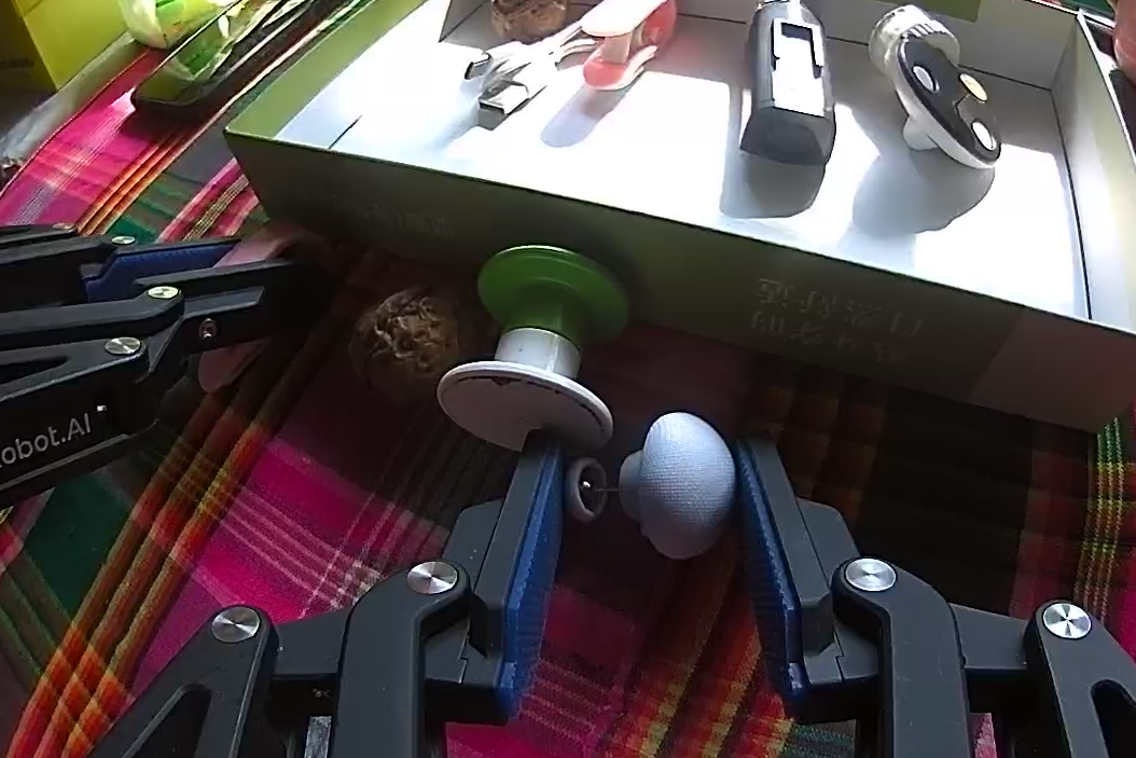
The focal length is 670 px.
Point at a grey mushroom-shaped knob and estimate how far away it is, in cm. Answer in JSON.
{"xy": [686, 488], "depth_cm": 10.4}
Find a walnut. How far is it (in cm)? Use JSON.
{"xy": [405, 338], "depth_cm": 13.0}
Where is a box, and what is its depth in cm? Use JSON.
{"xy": [863, 327], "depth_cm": 12.7}
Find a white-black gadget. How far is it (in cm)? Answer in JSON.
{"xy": [944, 90], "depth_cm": 17.2}
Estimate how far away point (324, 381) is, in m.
0.151
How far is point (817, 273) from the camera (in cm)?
12.0
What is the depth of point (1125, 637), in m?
0.096
